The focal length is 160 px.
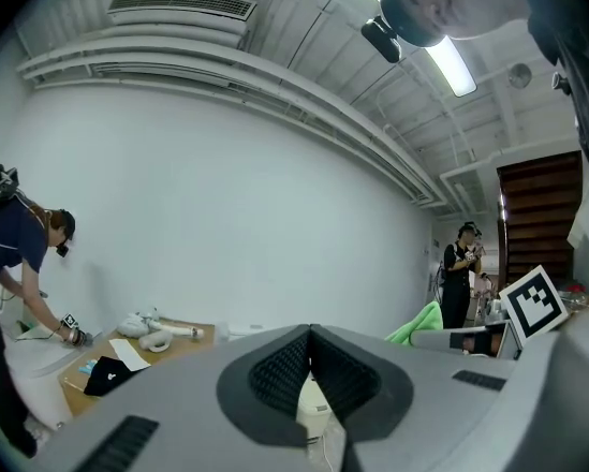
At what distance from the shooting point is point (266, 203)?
1.357 m

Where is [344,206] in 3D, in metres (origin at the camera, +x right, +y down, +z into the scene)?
(0.553, -0.331, 1.724)

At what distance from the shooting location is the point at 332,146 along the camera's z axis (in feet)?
5.831

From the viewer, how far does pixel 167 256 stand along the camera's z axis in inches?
39.13

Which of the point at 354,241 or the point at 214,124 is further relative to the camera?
the point at 354,241

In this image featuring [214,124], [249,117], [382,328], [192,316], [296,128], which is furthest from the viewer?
[382,328]

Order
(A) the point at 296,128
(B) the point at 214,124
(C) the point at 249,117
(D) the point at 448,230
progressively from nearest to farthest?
1. (B) the point at 214,124
2. (C) the point at 249,117
3. (A) the point at 296,128
4. (D) the point at 448,230

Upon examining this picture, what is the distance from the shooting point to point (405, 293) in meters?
2.066

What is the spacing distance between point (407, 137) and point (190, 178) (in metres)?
2.420

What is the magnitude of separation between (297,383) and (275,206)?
1.361 metres

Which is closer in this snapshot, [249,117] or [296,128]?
[249,117]

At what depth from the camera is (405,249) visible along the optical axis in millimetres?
2176

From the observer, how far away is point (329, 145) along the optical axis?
5.797 ft

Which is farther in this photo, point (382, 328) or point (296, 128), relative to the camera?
point (382, 328)

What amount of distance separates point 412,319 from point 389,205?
1.939 metres

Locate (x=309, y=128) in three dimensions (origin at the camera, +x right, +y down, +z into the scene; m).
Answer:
(0.141, -1.107, 1.498)

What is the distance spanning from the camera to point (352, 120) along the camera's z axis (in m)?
1.505

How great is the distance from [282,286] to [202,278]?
0.633 m

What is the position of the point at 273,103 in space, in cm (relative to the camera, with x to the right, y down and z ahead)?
(-23.0, -134.2, 139.9)

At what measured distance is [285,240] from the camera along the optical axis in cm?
138.1

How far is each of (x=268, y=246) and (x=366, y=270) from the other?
117.3cm

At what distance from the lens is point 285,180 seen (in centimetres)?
146.0

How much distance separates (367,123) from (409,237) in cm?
188.1
